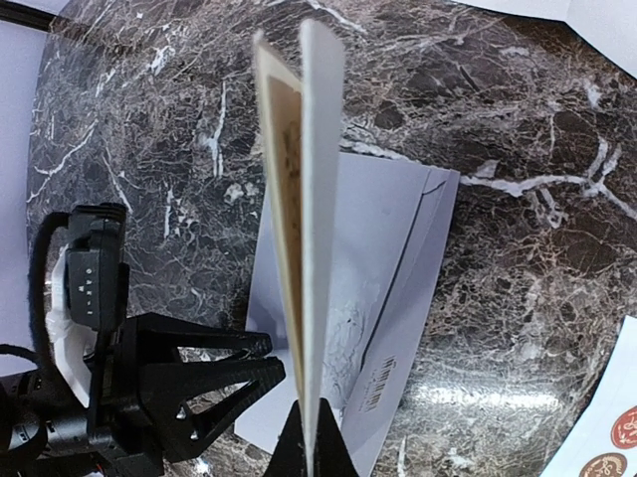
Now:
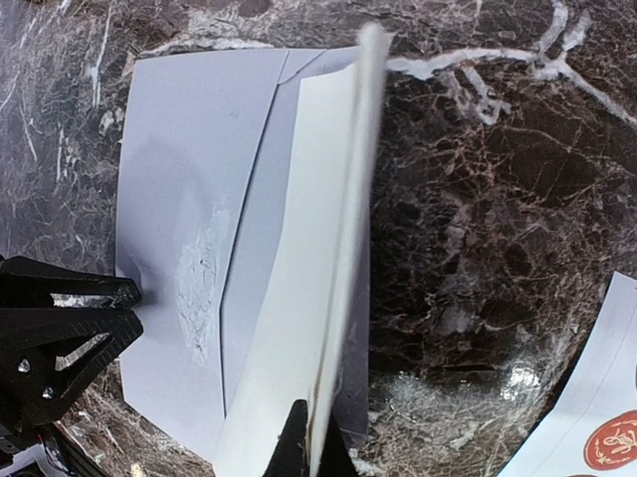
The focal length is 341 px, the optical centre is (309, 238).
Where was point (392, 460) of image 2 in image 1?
[481, 453]
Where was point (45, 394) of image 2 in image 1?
[193, 435]
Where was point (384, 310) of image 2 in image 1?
[484, 347]
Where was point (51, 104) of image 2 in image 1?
[151, 163]
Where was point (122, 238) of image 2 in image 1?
[259, 296]
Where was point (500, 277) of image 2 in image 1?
[557, 323]
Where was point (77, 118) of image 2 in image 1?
[192, 183]
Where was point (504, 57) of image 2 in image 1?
[566, 181]
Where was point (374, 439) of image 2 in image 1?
[470, 438]
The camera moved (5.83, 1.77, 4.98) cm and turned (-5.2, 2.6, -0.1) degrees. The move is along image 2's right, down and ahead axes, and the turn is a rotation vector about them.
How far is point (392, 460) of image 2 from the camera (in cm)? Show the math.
In image 1: (481, 453)
Lens distortion: too large to triangulate
Estimated depth ≈ 12.0 cm
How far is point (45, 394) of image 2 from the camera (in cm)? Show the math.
In image 1: (193, 435)
Lens distortion: too large to triangulate
Estimated depth ≈ 12.3 cm
